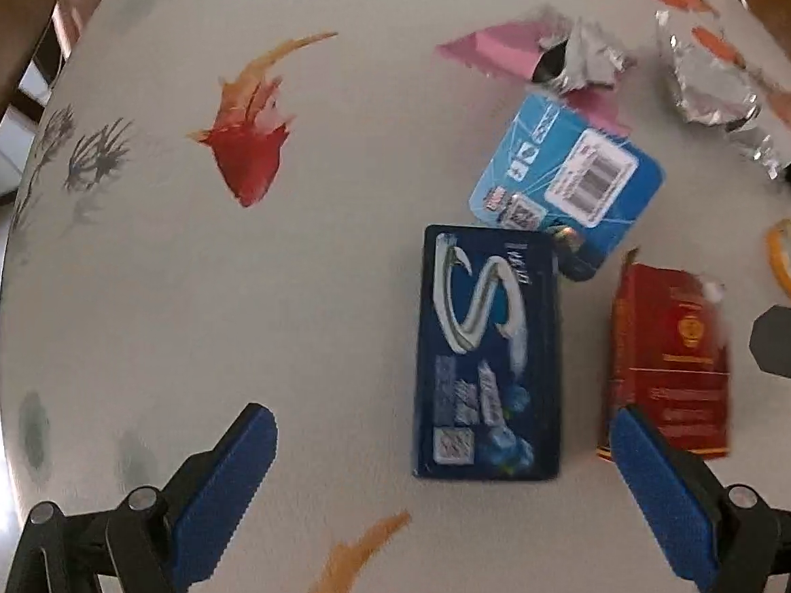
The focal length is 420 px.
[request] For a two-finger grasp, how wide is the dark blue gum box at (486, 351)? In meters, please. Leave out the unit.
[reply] 0.049
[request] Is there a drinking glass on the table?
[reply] No, there isn't one in view.
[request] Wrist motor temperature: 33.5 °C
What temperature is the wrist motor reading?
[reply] 33.5 °C
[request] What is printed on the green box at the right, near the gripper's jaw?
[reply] That box is red, not green.
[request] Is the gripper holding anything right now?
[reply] No, its jaws are open and nothing is held between them.
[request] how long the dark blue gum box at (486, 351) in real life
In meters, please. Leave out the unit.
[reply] 0.087
